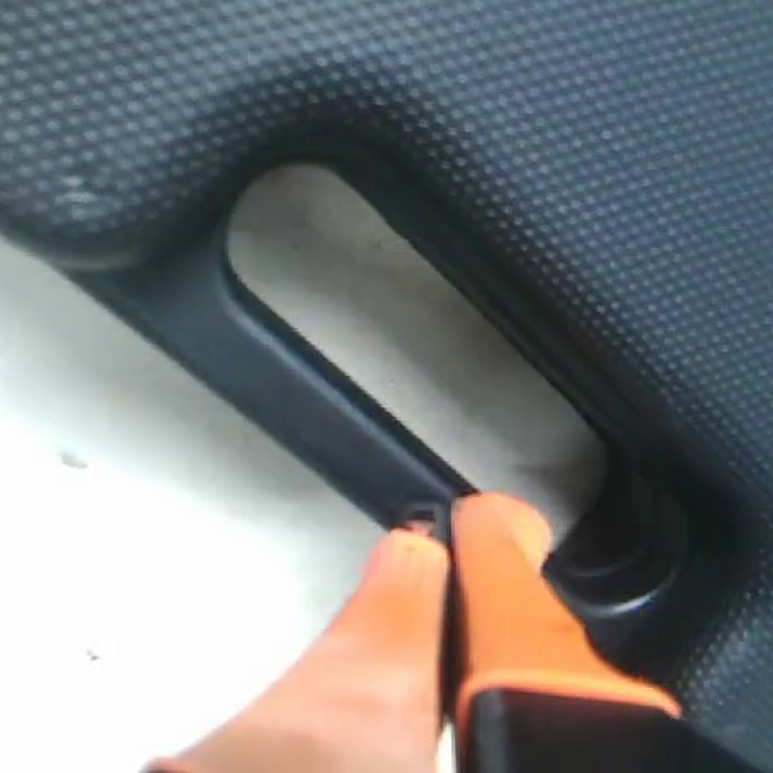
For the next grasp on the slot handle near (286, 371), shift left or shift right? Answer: Left.
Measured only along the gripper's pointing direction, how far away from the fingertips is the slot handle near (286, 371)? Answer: 0.005m.
